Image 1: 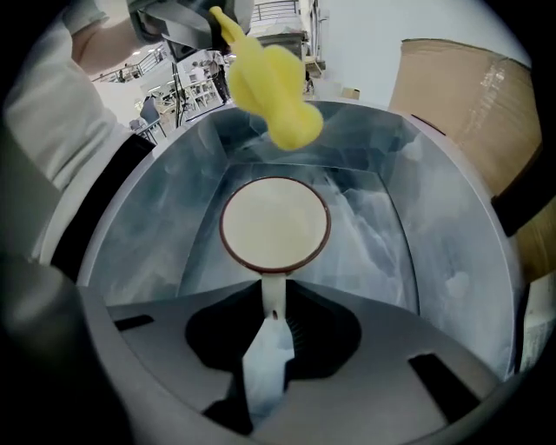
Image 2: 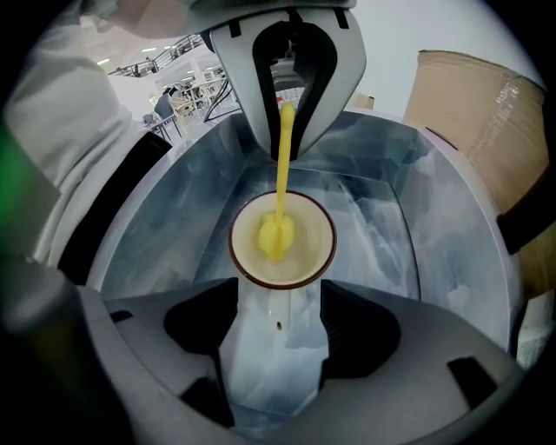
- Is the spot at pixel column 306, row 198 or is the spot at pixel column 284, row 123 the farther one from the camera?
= spot at pixel column 306, row 198
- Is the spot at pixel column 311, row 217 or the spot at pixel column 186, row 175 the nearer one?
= spot at pixel column 311, row 217
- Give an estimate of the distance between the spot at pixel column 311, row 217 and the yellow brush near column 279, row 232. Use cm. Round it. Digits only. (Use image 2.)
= 3
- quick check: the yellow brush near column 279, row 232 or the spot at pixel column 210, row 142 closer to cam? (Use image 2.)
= yellow brush near column 279, row 232
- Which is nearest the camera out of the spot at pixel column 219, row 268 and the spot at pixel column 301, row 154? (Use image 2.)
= spot at pixel column 301, row 154
